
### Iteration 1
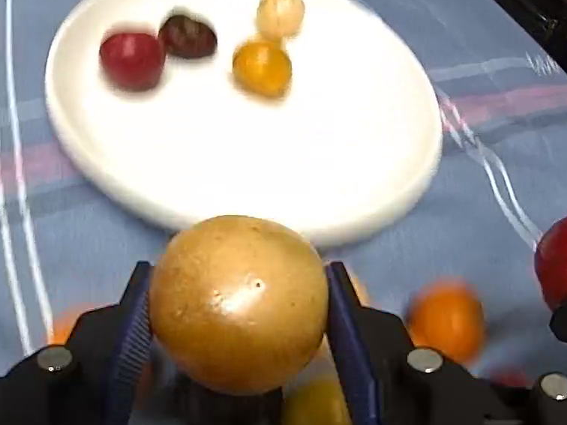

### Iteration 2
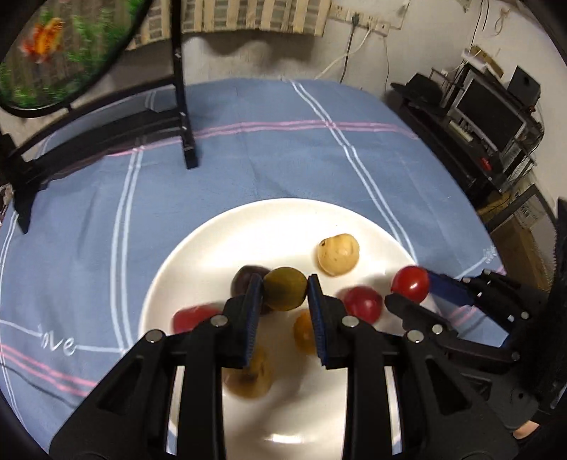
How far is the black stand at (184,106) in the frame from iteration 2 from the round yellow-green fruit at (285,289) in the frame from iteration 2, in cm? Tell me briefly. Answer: 27.0 centimeters

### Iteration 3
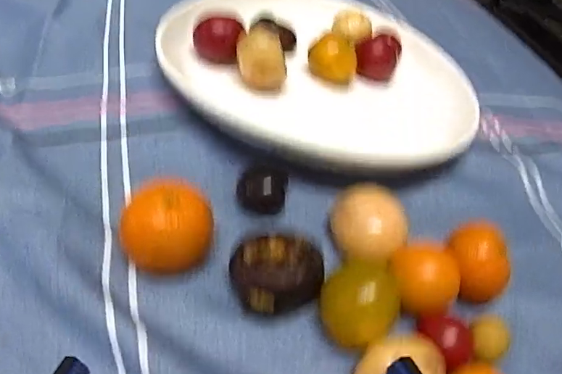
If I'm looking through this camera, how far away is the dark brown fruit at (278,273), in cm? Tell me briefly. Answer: Somewhere near 20.3 centimeters.
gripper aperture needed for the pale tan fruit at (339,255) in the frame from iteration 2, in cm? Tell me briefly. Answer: About 4.0 centimeters across.
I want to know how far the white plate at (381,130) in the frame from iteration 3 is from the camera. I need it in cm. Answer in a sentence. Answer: It's about 31.2 centimeters away.
